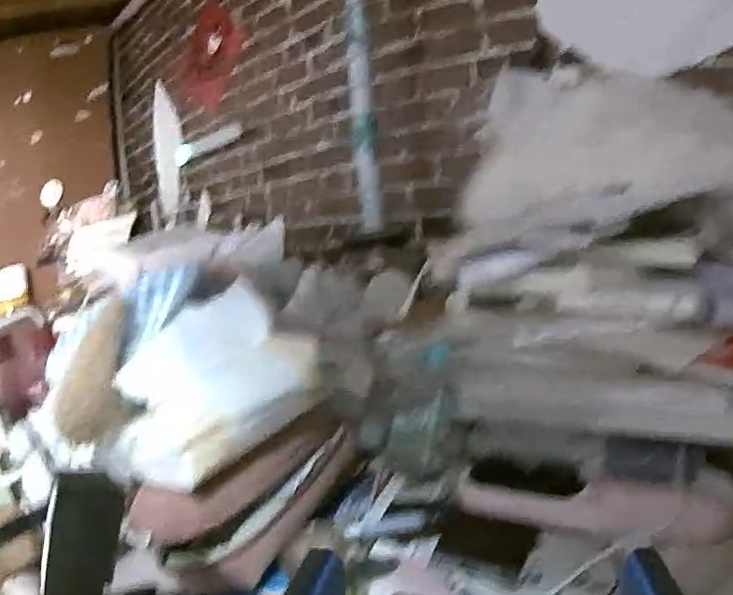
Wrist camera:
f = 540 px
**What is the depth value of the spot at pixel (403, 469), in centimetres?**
43.6 centimetres from the camera.

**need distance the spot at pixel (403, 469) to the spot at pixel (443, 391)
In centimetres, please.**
Close to 7.7 centimetres.

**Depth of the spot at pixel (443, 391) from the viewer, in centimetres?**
Roughly 42.4 centimetres from the viewpoint.

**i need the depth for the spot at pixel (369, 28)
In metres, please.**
0.868 metres.

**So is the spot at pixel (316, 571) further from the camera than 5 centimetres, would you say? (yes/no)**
yes

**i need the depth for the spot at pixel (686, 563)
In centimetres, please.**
Roughly 25.4 centimetres.

